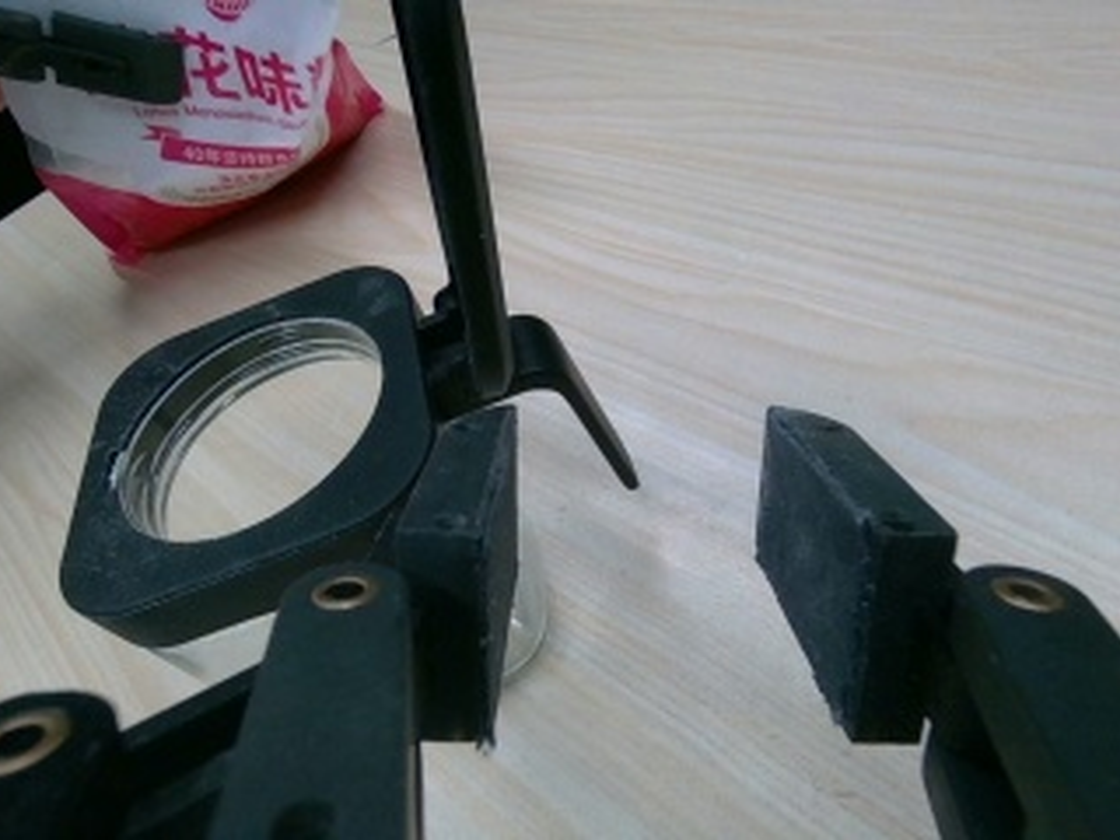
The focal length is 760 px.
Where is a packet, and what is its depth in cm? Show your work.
Pixel: (152, 166)
Opposite edges: (26, 133), (355, 133)
Span in pixels = 355 - 26 = 329 px
Physical span ~ 13.5 cm
Depth = focal length * physical span / span in pixels = 760 * 13.5 / 329 = 31.2 cm
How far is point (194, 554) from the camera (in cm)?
12.9
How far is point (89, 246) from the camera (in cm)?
39.6
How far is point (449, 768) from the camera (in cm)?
17.9
